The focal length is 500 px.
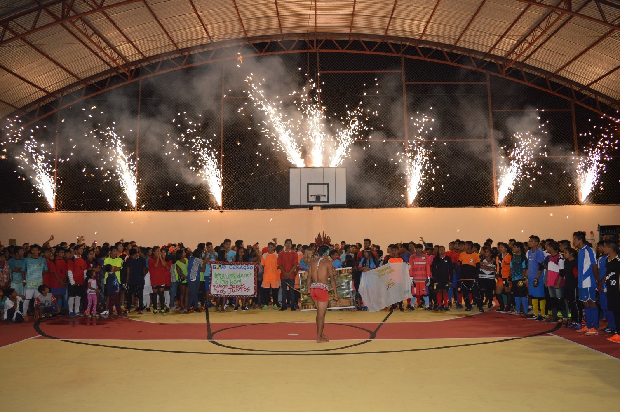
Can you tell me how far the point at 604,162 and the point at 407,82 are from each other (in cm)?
950

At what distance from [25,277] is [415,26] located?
1786 centimetres

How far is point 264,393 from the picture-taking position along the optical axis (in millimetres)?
5980

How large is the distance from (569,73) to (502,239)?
821 centimetres

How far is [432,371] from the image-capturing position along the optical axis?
695 centimetres

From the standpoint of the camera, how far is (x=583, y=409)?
532cm

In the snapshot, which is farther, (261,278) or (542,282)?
(261,278)

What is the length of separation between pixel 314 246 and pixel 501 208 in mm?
10765

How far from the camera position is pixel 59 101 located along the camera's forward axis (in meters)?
23.4

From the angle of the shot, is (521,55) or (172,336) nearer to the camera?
(172,336)

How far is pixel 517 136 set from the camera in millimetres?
22844

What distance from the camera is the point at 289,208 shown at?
2203 centimetres

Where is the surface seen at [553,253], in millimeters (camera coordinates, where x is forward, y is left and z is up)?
(10750, -5200, -1017)

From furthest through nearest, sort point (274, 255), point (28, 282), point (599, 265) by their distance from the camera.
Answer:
point (274, 255) > point (28, 282) > point (599, 265)

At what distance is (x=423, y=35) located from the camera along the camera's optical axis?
22609 millimetres

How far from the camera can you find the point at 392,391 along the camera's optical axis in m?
6.04

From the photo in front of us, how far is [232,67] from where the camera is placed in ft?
76.3

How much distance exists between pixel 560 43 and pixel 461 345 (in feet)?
56.0

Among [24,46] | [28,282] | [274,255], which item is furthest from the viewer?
[24,46]

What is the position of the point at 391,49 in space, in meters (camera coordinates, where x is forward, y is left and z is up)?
(23.27, -3.76, 7.25)

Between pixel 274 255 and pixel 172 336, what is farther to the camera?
pixel 274 255

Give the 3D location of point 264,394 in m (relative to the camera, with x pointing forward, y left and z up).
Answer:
(5.92, 0.53, -2.22)

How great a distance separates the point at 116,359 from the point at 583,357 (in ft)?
23.4
